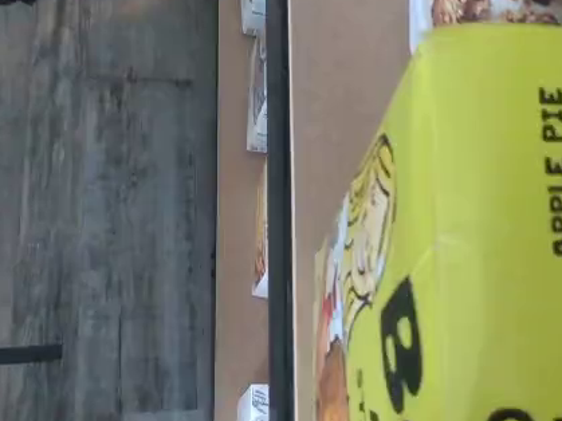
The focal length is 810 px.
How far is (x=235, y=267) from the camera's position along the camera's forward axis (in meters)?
0.950

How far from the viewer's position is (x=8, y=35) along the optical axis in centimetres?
109.0

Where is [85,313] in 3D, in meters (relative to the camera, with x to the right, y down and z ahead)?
(-0.233, 0.123, 0.986)

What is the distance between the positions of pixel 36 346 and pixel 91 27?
1.394 ft

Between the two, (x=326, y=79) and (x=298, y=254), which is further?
(x=326, y=79)

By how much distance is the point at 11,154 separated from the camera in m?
1.038

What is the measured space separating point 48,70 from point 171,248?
28.4cm

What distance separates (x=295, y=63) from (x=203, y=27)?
0.859 metres

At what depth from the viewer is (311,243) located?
0.910 ft

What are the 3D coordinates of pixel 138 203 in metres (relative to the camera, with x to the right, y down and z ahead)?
(-0.178, -0.009, 1.038)

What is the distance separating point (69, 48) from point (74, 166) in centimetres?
16.5

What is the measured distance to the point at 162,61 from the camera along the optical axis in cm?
110.4

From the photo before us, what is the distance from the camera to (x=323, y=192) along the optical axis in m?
0.284

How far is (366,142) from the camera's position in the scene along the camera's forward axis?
0.958 feet

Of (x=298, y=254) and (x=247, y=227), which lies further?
(x=247, y=227)

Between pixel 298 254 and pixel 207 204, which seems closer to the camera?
pixel 298 254

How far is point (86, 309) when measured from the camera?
98.8 centimetres

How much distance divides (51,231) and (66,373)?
174 mm

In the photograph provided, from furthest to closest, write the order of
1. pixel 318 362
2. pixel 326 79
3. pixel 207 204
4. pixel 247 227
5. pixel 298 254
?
pixel 207 204, pixel 247 227, pixel 326 79, pixel 298 254, pixel 318 362

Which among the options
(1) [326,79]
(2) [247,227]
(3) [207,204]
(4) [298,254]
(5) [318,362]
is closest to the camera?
(5) [318,362]

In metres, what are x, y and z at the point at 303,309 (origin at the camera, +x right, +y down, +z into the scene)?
(0.008, 0.033, 0.269)

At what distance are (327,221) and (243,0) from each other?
790mm

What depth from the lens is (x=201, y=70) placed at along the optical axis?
1.107 meters
